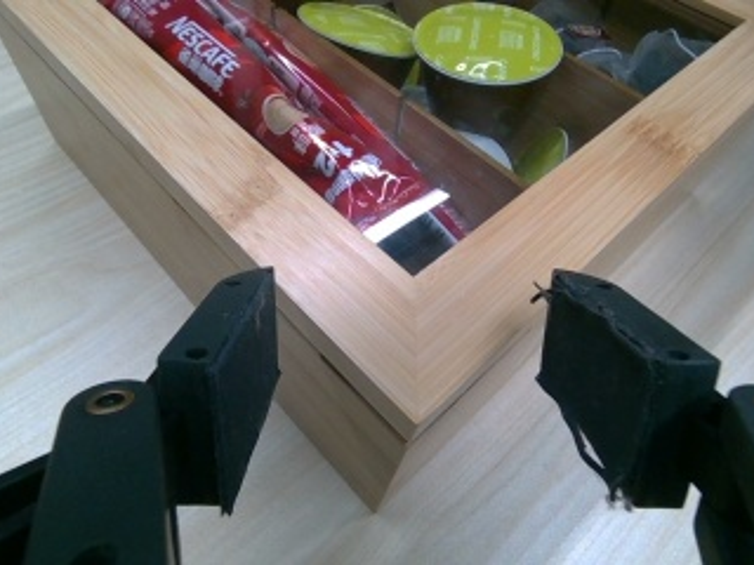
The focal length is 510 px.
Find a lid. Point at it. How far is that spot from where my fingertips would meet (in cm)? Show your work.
Where the fingertips would meet: pixel (413, 316), depth ≈ 11.4 cm
Lid: pixel (486, 43), depth ≈ 17.9 cm
Forward = object depth - fingertip depth = 17.9 - 11.4 = 6.5 cm
Right of the fingertips ≈ 3.1 cm
Down from the fingertips ≈ -9.2 cm
Straight-line distance = √(forward² + right² + down²) = √(6.5² + 3.1² + (-9.2)²) = 11.7 cm
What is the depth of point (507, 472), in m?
0.177
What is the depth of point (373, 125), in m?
0.170
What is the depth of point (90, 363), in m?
0.187
